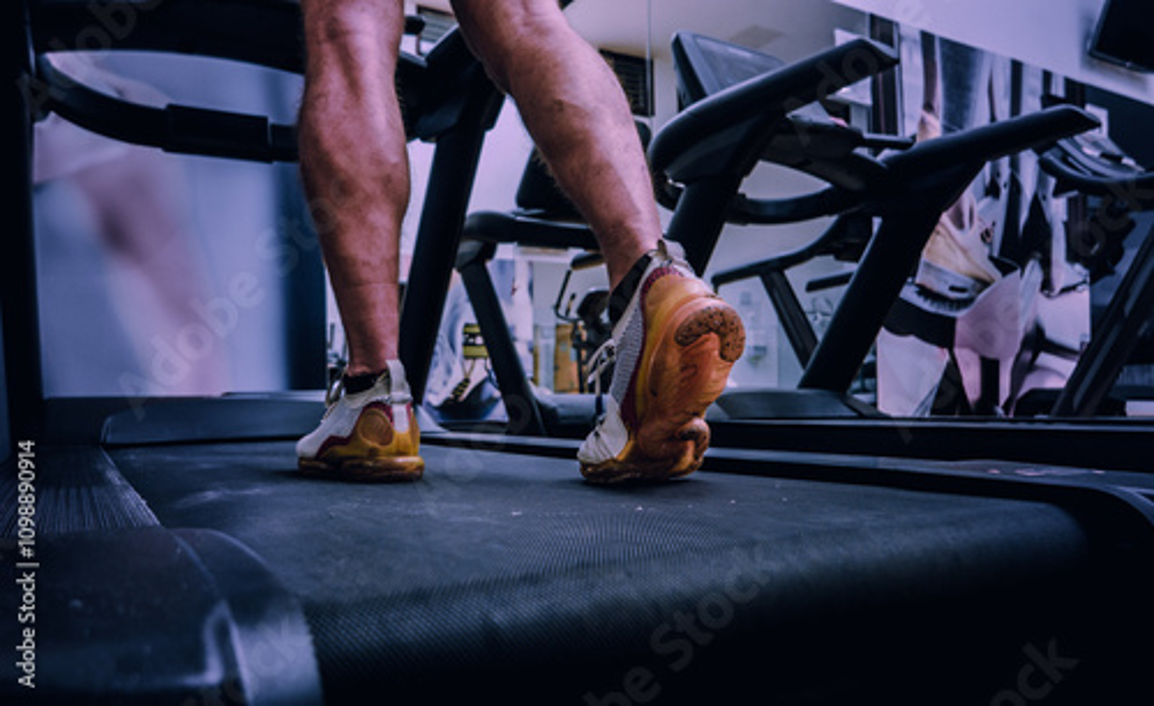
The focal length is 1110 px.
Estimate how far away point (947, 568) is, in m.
0.928
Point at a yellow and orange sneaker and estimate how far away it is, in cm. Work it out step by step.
Location: (661, 374)
Edge pixels: (631, 478), (688, 266)
Apparent span = √((688 − 631)² + (478 − 266)²) = 220 px
Actual span ≈ 24.2 cm
Distance from the camera = focal length × actual span / apparent span = 1110 × 24.2 / 220 = 122.1 cm
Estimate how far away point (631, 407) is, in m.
1.239
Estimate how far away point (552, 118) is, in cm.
136.1
